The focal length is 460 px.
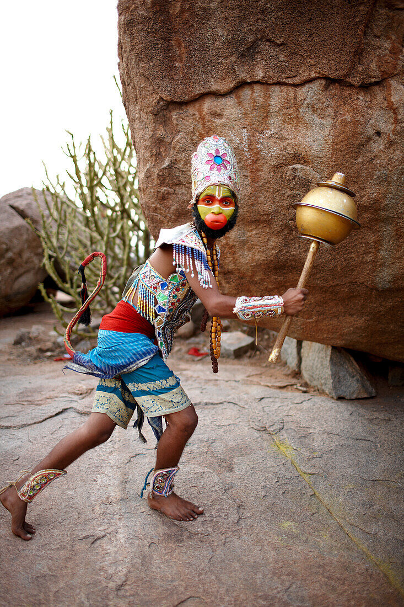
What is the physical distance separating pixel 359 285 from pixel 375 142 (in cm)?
86

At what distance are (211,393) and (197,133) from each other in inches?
78.2

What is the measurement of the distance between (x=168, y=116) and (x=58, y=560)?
7.56 feet

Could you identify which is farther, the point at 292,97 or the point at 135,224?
the point at 135,224

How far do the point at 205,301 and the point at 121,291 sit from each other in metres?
4.20

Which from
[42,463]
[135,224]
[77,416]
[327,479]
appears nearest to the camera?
[42,463]

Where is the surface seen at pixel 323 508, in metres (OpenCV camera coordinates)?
(0.57, 0.97, 2.16)

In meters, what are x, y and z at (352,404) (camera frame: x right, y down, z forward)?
(1.09, 0.73, 3.33)

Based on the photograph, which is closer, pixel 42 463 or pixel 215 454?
pixel 42 463

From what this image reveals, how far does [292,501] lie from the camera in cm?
222

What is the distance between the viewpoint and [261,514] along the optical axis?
2.13m

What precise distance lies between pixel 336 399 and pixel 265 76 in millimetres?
2263

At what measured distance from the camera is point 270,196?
2.67 metres

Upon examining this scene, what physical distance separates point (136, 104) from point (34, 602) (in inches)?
98.6

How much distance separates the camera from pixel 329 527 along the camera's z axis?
2.02 meters

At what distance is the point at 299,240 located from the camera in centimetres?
277

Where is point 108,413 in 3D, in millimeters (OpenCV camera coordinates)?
(-425, 497, 2078)

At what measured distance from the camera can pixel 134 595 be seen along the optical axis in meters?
1.64

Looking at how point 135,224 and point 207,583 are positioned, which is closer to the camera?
point 207,583

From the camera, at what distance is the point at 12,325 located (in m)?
6.99

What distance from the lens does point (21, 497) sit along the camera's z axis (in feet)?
6.48

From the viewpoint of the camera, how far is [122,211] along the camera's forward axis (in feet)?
18.5

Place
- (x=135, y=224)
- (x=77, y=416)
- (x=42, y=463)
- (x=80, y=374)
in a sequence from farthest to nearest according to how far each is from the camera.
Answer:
(x=135, y=224)
(x=80, y=374)
(x=77, y=416)
(x=42, y=463)
